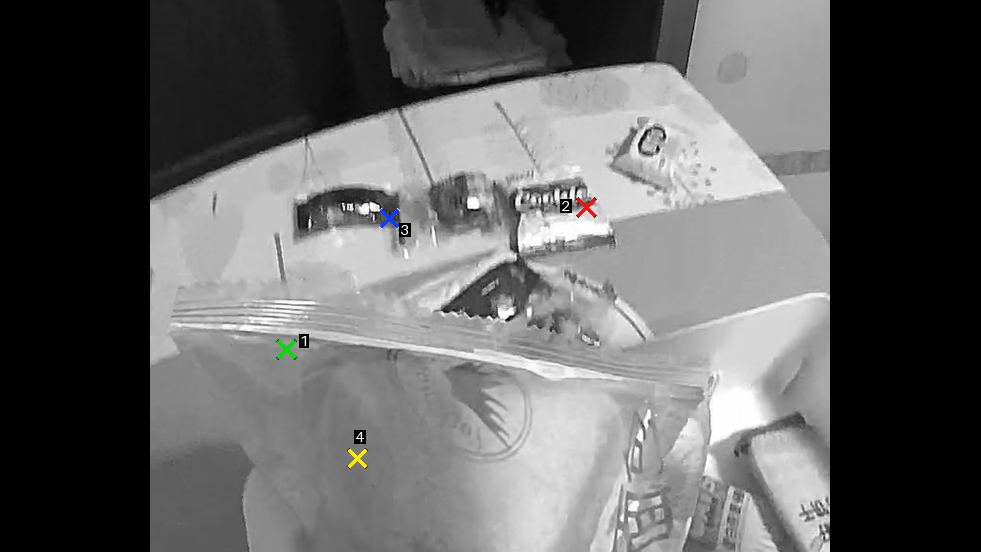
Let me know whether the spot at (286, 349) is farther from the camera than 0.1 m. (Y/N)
N.
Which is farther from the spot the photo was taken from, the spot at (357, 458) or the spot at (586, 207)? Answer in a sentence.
Between the spot at (357, 458) and the spot at (586, 207), the more distant from the lens is the spot at (586, 207).
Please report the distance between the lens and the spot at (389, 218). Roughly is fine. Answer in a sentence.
The spot at (389, 218) lies at roughly 0.45 m from the camera.
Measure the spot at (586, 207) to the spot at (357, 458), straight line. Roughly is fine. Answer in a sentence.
From the spot at (586, 207) to the spot at (357, 458) it is 0.37 m.
